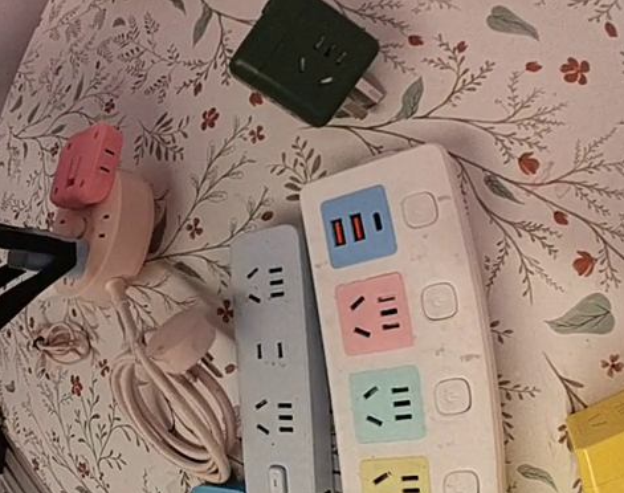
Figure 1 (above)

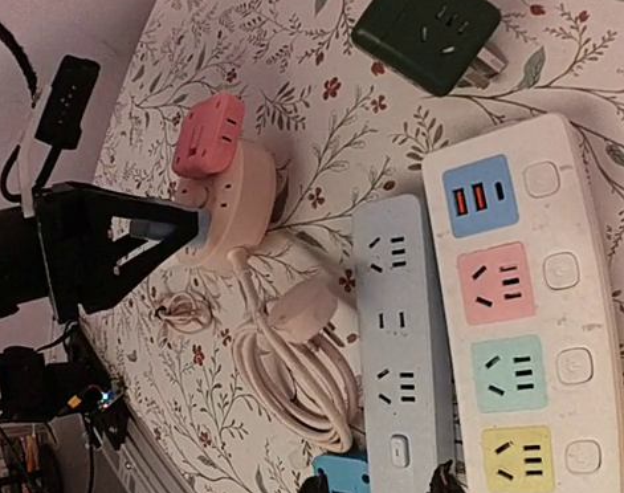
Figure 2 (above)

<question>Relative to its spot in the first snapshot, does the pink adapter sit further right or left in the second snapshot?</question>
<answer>right</answer>
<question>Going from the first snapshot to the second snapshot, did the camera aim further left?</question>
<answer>yes</answer>
